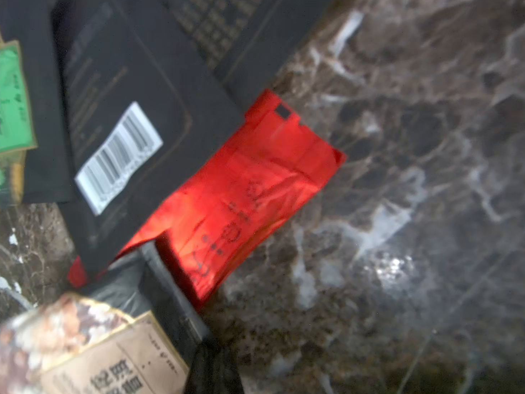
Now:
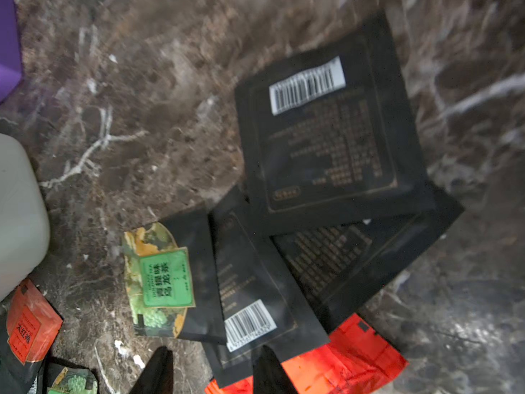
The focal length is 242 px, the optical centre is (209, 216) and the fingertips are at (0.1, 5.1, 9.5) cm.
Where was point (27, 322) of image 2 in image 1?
out of view
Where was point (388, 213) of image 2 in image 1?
out of view
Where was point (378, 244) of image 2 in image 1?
out of view
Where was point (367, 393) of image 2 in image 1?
[284, 218]
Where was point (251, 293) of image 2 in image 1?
[121, 97]
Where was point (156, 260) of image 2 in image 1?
out of view
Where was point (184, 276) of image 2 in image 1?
[18, 96]
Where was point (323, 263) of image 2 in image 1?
[226, 3]
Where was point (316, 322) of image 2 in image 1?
[223, 98]
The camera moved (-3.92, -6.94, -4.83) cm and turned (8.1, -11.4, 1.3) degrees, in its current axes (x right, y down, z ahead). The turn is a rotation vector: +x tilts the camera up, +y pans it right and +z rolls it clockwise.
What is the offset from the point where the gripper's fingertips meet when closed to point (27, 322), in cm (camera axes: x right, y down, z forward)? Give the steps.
Match in image 1: out of view, so can't triangulate
Estimated depth ≈ 26.1 cm
Right of the camera ≈ -19.7 cm
Down from the camera ≈ 10.6 cm
From the fingertips = (right, down, depth) - fingertips = (-19.7, 10.6, 26.1) - (0.1, 5.1, 9.5) = (-19.8, 5.5, 16.6) cm
Would closing now pinch that exact spot? no
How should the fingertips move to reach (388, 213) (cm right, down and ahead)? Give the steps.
Match in image 1: out of view, so can't triangulate
Estimated depth ≈ 11.1 cm
Right of the camera = (x - centre x) · depth / focal length = (388 - 209) · 11.1 / 242 = 8.2 cm
Down from the camera = (y - centre y) · depth / focal length = (213 - 216) · 11.1 / 242 = -0.1 cm
From the fingertips = (right, down, depth) - fingertips = (8.2, -0.1, 11.1) - (0.1, 5.1, 9.5) = (8.1, -5.2, 1.6) cm
Would closing now pinch that exact spot? no
